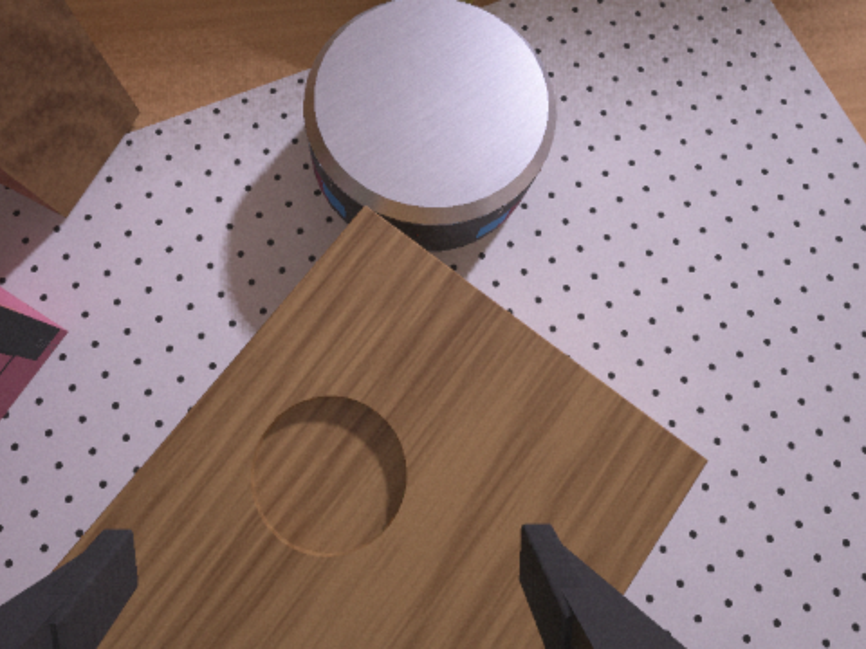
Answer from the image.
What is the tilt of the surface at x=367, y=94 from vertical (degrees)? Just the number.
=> 90
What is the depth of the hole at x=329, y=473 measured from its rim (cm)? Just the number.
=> 0.5
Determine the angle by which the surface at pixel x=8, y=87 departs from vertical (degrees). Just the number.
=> 0
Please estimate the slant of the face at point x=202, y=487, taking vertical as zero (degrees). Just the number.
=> 90
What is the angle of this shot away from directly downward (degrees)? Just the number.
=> 14
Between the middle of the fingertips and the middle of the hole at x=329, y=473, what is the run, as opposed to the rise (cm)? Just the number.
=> 1.2
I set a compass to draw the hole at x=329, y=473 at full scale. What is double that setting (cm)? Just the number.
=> 4.1
